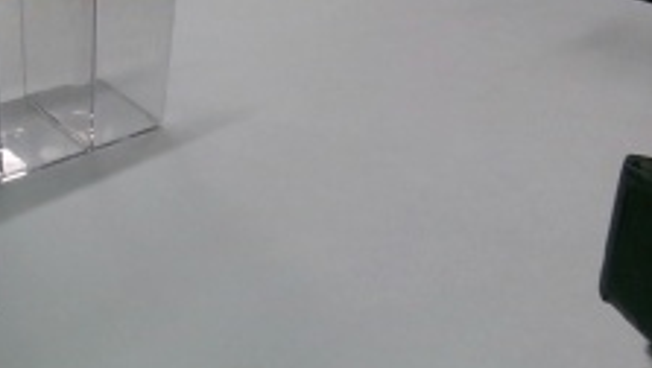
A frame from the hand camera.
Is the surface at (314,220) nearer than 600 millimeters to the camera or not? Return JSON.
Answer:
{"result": true}
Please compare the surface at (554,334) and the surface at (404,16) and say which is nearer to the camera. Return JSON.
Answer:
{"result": "surface at (554,334)"}
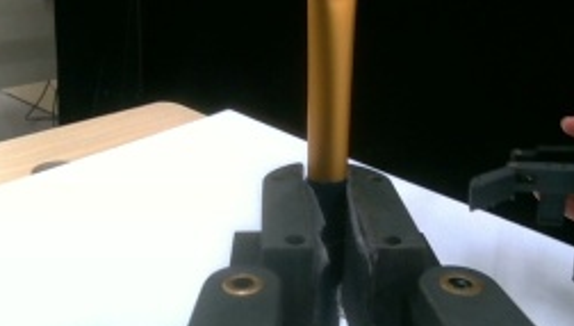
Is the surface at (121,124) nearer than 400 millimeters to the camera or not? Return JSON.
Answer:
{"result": false}
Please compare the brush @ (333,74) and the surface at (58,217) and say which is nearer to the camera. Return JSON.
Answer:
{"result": "brush @ (333,74)"}
